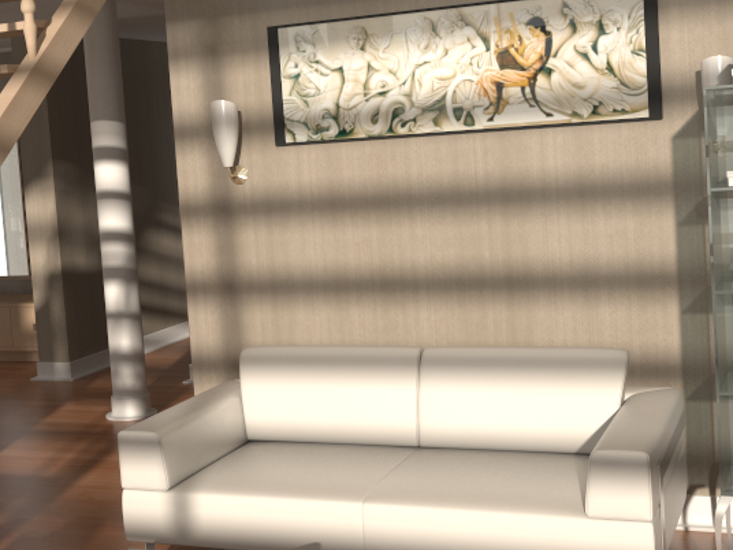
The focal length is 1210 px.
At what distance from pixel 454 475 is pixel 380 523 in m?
0.33

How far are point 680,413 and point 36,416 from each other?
4.18 m

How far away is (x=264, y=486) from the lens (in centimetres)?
404

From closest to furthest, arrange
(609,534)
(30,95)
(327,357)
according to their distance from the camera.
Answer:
(609,534), (30,95), (327,357)

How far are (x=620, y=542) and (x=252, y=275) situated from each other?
209 cm

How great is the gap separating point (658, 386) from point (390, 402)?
3.29 feet

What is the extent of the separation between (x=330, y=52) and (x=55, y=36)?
1117 mm

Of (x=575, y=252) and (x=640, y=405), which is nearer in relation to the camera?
(x=640, y=405)

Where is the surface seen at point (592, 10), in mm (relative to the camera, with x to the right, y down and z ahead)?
(824, -968, 4483)

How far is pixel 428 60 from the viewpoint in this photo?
186 inches

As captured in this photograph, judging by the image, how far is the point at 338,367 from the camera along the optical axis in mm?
4537

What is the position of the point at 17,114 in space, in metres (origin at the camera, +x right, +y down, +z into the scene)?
(-1.21, -0.56, 4.10)

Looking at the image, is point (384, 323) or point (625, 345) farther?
point (384, 323)

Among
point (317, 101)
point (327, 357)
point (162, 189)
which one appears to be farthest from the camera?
point (162, 189)

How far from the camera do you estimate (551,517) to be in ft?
12.0

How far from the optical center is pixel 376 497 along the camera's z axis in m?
3.88

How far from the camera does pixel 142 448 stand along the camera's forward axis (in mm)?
4096

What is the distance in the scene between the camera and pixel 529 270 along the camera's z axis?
4.71 meters

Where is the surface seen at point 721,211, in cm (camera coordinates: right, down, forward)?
(119, -22, 417)

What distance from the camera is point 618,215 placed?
15.0 ft

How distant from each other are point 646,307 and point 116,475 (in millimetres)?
2628

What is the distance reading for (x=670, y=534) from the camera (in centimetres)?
391

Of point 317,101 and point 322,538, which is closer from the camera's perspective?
point 322,538
